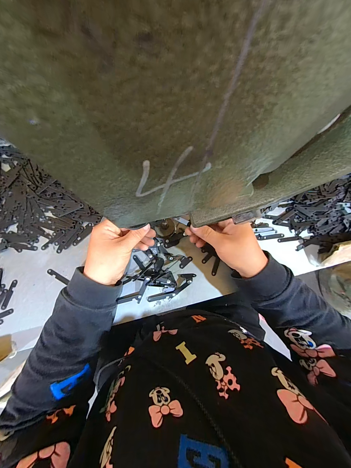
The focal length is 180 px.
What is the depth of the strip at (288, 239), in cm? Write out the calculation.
Endpoints: (277, 240), (301, 237)
Actual span ≈ 5.0 cm
Span in the image = √((301 − 277)² + (240 − 237)²) = 24 px
Distance from the camera = focal length × actual span ÷ span in the image = 180 × 5.0 ÷ 24 = 37.5 cm
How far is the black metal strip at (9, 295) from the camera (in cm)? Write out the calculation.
Endpoints: (14, 280), (1, 310)
Actual span ≈ 5.8 cm
Span in the image = √((14 − 1)² + (310 − 280)²) = 33 px
Distance from the camera = focal length × actual span ÷ span in the image = 180 × 5.8 ÷ 33 = 31.6 cm
